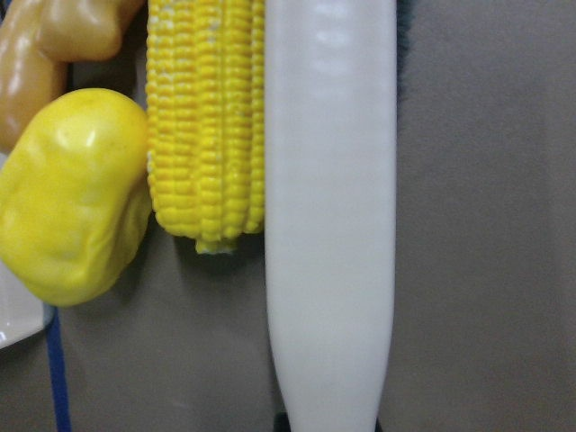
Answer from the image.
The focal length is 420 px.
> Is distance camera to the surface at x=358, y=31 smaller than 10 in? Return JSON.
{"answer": true}
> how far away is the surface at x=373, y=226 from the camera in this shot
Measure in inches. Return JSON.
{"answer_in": 4.6}
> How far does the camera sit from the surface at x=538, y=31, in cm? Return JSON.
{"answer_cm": 15.8}
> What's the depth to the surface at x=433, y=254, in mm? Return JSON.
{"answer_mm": 177}
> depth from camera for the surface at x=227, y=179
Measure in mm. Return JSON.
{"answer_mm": 145}
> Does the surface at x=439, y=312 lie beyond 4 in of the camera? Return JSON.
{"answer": true}
